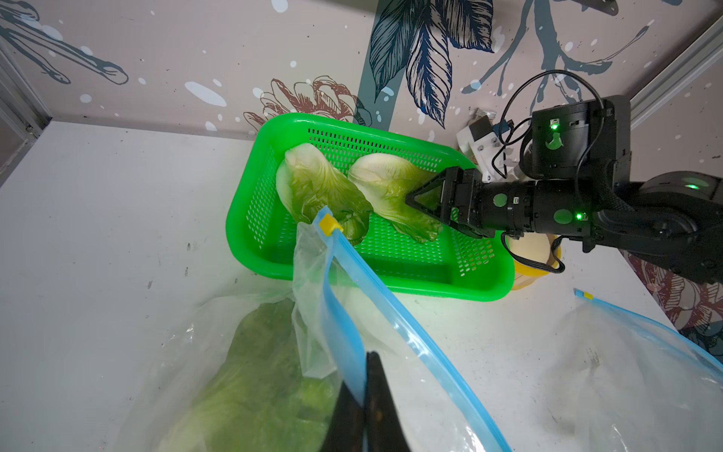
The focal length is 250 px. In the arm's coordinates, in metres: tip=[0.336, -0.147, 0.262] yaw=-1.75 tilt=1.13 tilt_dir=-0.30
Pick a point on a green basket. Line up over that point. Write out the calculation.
Green basket: pixel (458, 266)
Going straight down, the gripper lands at: (304, 405)
Error right in the image: about 0.230 m
Error up in the image: about 0.184 m
Image right, in the arm's axes = (cos(yaw), sin(yaw)) = (cos(-1.75), sin(-1.75)) = (-0.178, -0.984)
Image up, in the arm's axes = (-sin(yaw), cos(yaw)) = (0.984, -0.178)
Move = error right * image right + error up * image up = 0.230 * (-0.178, -0.984) + 0.184 * (0.984, -0.178) = (0.140, -0.259) m
Goal = tip + move = (0.336, -0.147) + (0.140, -0.259) = (0.476, -0.406) m
Length of the move = sqrt(0.140^2 + (-0.259)^2) = 0.294 m
Lined up already (within 0.02 m)? 0.294 >= 0.02, so no
